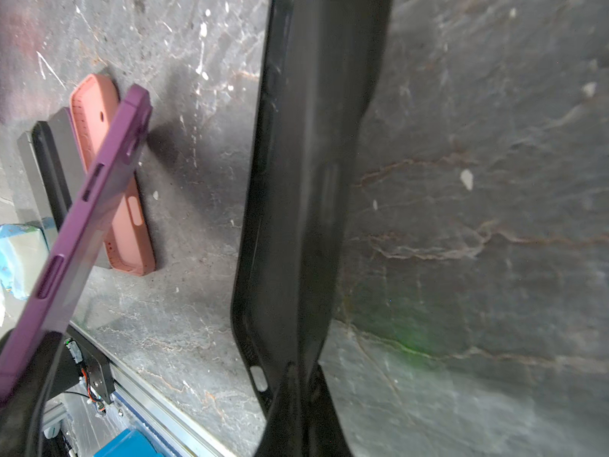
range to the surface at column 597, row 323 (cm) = 7.6
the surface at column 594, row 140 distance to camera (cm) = 6.9
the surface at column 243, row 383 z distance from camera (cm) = 18.5
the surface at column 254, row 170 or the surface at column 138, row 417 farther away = surface at column 138, row 417
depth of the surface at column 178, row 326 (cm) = 22.3
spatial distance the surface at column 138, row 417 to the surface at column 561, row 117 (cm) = 45.8
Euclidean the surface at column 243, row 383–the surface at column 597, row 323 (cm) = 18.8
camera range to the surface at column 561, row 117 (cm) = 7.1
